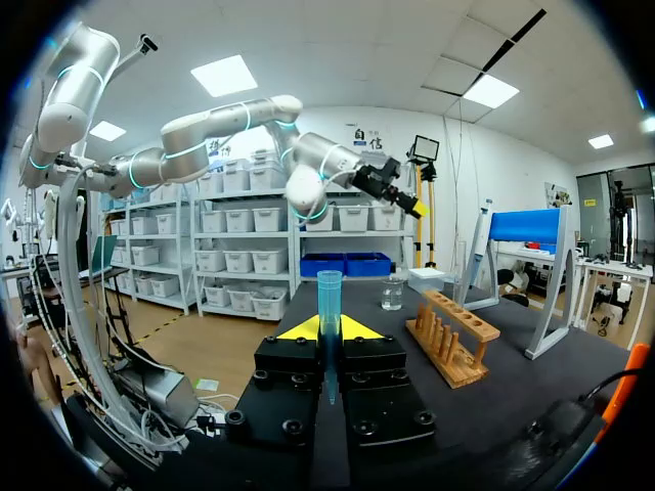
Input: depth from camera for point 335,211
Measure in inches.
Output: 80.2 in, roughly.
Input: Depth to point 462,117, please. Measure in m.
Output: Roughly 2.394 m from the viewpoint.
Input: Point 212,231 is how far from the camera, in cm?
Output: Looks like 209.6 cm.
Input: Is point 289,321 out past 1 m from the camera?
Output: No.
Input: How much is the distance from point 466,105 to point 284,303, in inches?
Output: roughly 131.5 in
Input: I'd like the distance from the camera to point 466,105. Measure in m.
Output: It's about 2.088 m away.
